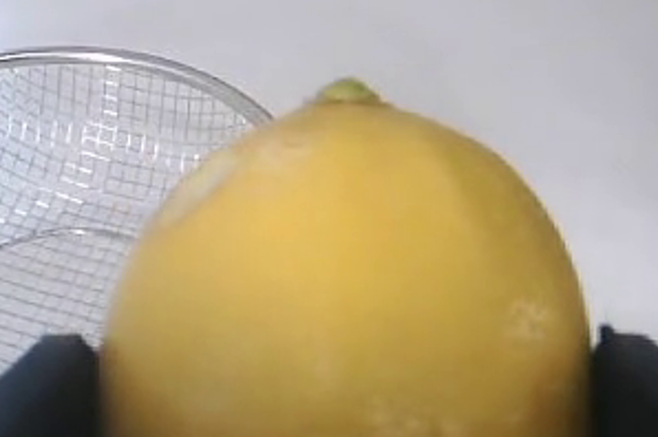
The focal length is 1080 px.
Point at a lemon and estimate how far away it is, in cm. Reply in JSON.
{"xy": [345, 347], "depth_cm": 10.0}
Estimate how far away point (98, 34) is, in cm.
54.8
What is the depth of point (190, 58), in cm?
53.5
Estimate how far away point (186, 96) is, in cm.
42.3
